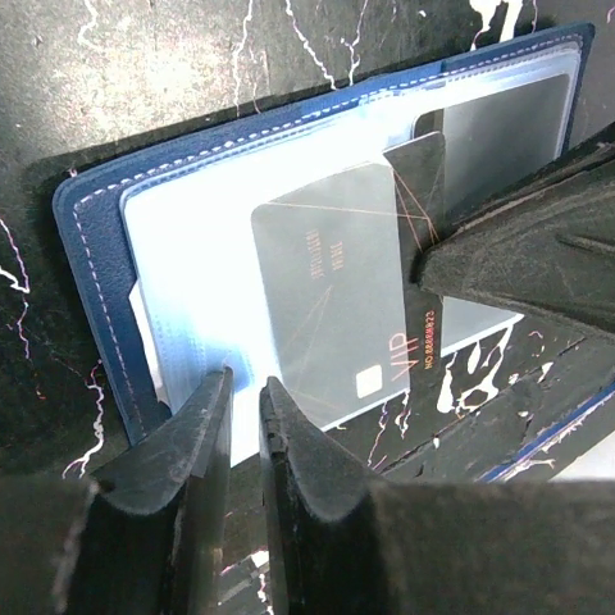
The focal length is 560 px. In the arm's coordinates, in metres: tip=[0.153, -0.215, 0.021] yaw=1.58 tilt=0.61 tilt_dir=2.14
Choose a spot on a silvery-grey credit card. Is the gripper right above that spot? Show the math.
Silvery-grey credit card: pixel (326, 233)
Where the gripper would land: (237, 374)
Error right in the picture ≈ 0.026 m
Error up in the picture ≈ 0.035 m
Picture right, in the arm's axes = (cos(yaw), sin(yaw)) = (cos(1.58), sin(1.58)) = (-0.009, 1.000)
Picture up, in the arm's axes = (-sin(yaw), cos(yaw)) = (-1.000, -0.009)
Move = error right × picture right + error up × picture up = 0.026 × (-0.009, 1.000) + 0.035 × (-1.000, -0.009) = (-0.035, 0.026) m
Goal = tip + move = (0.153, -0.215) + (-0.035, 0.026) = (0.118, -0.189) m
Distance to move = √((-0.035)² + 0.026²) = 0.044 m
Lined up (within 0.02 m)? 0.044 ≥ 0.02, so no
